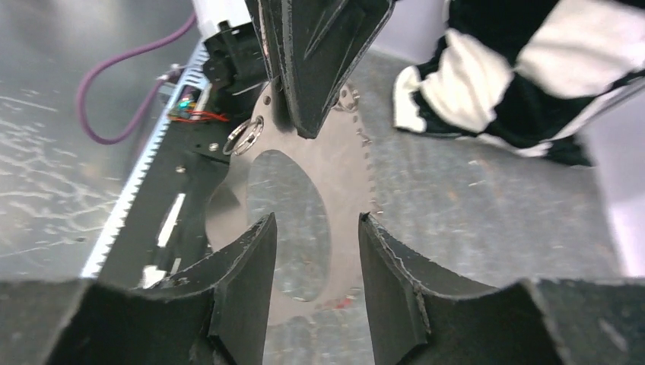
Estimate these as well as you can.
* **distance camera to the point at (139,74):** 18.4 inches.
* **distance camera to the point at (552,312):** 1.2 inches.
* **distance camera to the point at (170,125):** 17.6 inches.
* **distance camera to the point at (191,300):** 2.0 inches.
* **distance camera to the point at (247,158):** 6.1 inches.
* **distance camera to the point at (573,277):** 21.8 inches.
